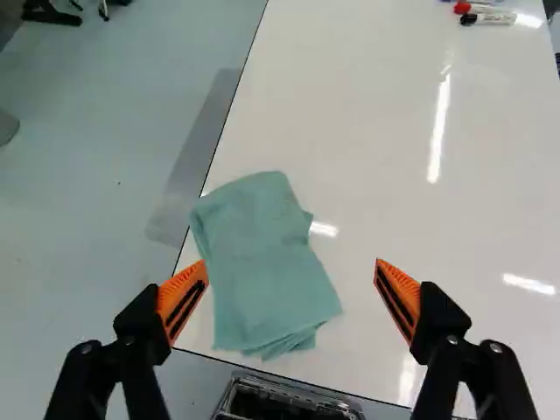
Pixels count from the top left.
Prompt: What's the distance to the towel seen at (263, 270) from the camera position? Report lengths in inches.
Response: About 10.1 in.

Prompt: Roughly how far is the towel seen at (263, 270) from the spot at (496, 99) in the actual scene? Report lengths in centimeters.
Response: About 50.7 cm.

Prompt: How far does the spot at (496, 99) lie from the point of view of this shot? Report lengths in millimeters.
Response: About 367 mm.

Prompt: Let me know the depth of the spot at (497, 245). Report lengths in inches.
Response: About 12.1 in.

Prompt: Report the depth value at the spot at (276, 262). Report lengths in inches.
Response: About 10.2 in.

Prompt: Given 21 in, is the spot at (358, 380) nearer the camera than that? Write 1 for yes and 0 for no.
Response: 1

